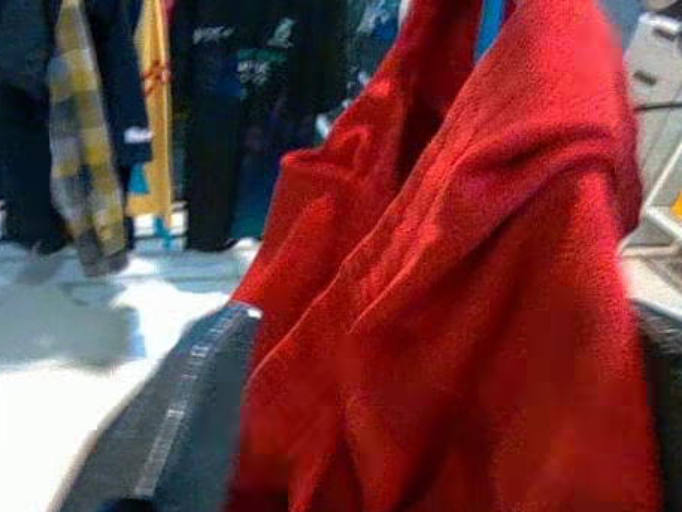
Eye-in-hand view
Figure out whether the surface at (626, 363) or the surface at (82, 212) is nearer the camera. Tell me briefly. -> The surface at (626, 363), by the look of it.
What distance separates the surface at (124, 151) from the camera? Tell me briefly. -> Its depth is about 43.3 inches.
Estimate depth: the surface at (160, 461). Tell me briefly. -> It's 2.8 inches away.
What depth does the camera see the surface at (203, 393) at? Tell me briefly. -> About 3.2 inches from the camera.
What's the distance from my viewpoint to the surface at (617, 327)? Tell me briefly. -> That's 3.4 inches.
So how far is the surface at (626, 363) from the surface at (124, 72)? Tell me briefly. -> roughly 42.8 inches
How far off is the surface at (124, 72) from whoever took this picture? Tell me briefly. -> Somewhere near 40.9 inches.
